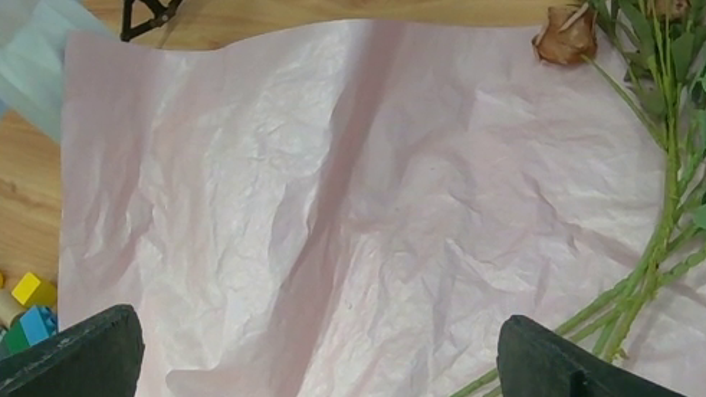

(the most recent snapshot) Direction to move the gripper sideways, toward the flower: right.
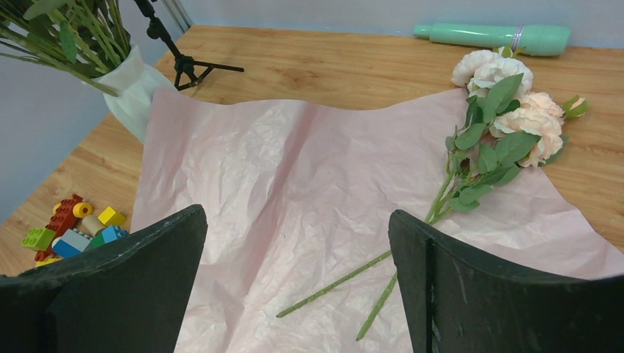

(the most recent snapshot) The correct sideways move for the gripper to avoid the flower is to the left.
